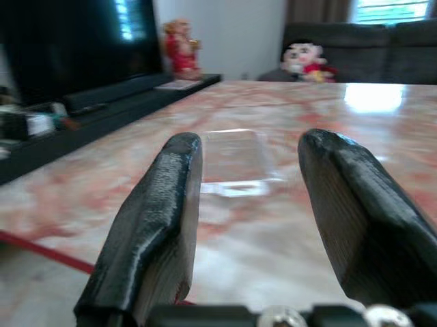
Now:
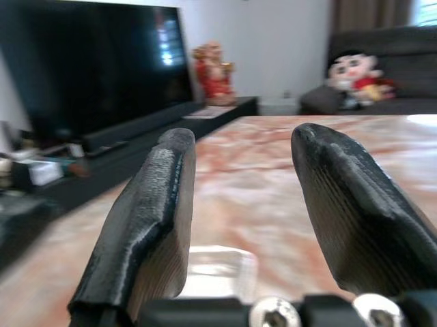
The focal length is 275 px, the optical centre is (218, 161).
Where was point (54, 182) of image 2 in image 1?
[49, 132]
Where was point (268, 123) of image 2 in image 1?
[241, 90]
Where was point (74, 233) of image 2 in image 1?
[120, 148]
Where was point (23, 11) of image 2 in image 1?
out of view
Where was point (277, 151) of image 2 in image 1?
[255, 107]
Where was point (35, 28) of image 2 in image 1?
out of view
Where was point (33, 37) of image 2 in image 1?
out of view
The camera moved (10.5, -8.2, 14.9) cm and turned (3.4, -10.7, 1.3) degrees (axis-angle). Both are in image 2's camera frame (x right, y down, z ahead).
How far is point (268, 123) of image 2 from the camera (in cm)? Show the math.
Match in image 1: (241, 90)
Lens distortion: small
Without the rotation = (241, 90) rotated by (-3.4, 10.7, -1.3) degrees = (292, 104)
Shift in x = 292 − 268 = 24 px
Pixels from centre = 292 − 218 = 74 px
Depth = (focal length × move right − pixels from centre × move ahead) / shift = (275 × 10.5 − 74 × 14.9) / 24 = (2887.5 − 1102.6) / 24 = 1784.9 / 24 = 74.4 cm
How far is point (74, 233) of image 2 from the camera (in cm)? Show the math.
Match in image 1: (120, 148)
Lens distortion: small
Without the rotation = (120, 148) rotated by (-3.4, 10.7, -1.3) degrees = (175, 166)
Shift in x = 175 − 74 = 101 px
Pixels from centre = 175 − 218 = -43 px
Depth = (focal length × move right − pixels from centre × move ahead) / shift = (275 × 10.5 − (-43) × 14.9) / 101 = (2887.5 − (-640.7)) / 101 = 3528.2 / 101 = 34.9 cm
